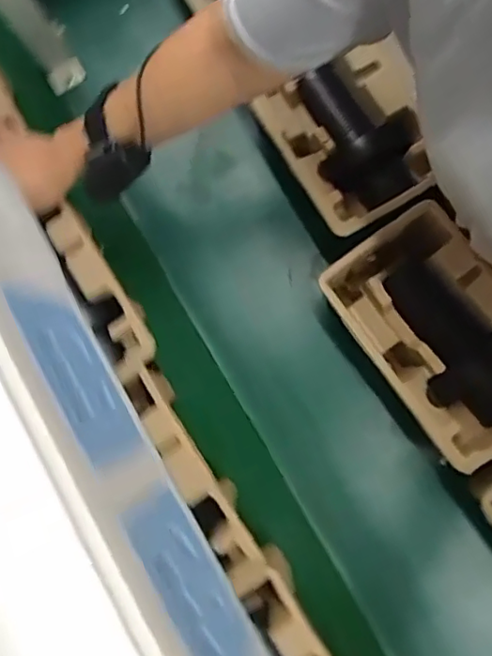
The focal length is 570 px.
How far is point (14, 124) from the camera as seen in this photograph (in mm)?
587

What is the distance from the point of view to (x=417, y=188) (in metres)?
0.556

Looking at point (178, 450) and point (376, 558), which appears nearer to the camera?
point (178, 450)

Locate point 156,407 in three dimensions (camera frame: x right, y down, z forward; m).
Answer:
(-0.089, 0.076, 0.574)

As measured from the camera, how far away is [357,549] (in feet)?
2.849

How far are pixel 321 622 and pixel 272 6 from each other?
75.4 centimetres

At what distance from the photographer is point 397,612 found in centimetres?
81.5

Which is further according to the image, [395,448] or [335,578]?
[395,448]

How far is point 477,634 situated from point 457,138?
713 mm

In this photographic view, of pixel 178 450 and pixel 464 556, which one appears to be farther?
pixel 464 556

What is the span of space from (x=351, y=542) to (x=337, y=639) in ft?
0.415

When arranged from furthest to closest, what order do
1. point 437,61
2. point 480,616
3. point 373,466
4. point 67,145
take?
point 373,466 → point 480,616 → point 67,145 → point 437,61

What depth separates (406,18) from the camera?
0.275 metres

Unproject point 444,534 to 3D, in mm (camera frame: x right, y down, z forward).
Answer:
(290, 296, 876)

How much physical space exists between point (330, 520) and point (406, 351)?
405mm

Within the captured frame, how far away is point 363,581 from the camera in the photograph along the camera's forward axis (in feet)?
2.761

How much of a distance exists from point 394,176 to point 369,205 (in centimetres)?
4.1

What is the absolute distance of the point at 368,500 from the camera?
906 mm

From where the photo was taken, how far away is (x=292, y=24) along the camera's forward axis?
13.33 inches

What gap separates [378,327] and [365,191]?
0.486 ft

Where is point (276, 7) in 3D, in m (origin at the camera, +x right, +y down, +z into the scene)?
(0.019, -0.200, 0.332)

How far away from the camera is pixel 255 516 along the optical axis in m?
0.870

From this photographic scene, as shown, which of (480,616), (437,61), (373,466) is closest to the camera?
(437,61)
